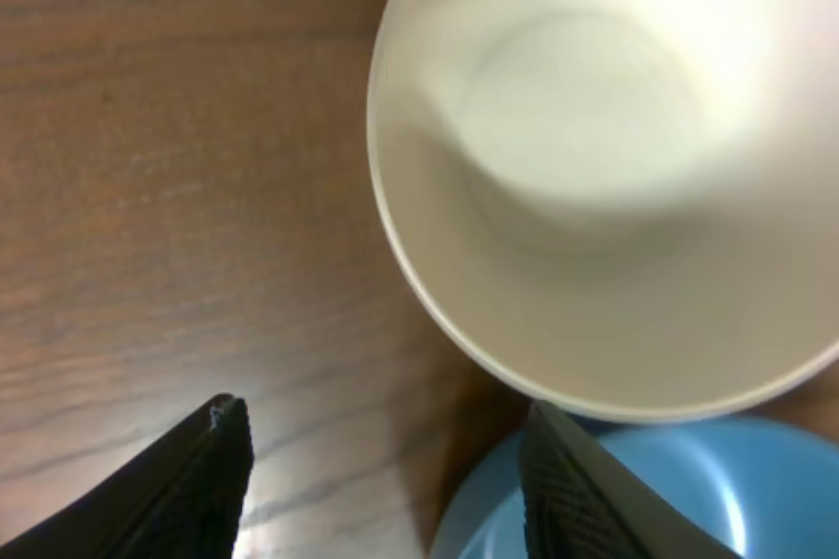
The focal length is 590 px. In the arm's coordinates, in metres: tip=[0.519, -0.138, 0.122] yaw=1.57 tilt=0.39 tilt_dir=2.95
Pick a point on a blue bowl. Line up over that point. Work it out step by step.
Blue bowl: at (767, 485)
Going straight down, the gripper lands at: (352, 307)
Offset right in the picture: about 0.155 m
Offset up in the picture: about -0.067 m
Picture right, in the arm's axes = (cos(yaw), sin(yaw)) = (cos(1.57), sin(1.57)) = (0.001, 1.000)
Picture up, in the arm's axes = (-sin(yaw), cos(yaw)) = (-1.000, 0.001)
Move = offset right * picture right + offset up * picture up = 0.155 * (0.001, 1.000) + (-0.067) * (-1.000, 0.001) = (0.067, 0.155) m
New position = tip + move = (0.519, -0.138) + (0.067, 0.155) = (0.586, 0.017) m
Distance to move = sqrt(0.067^2 + 0.155^2) = 0.169 m
Lined up before moving (within 0.02 m)? 0.169 >= 0.02, so no
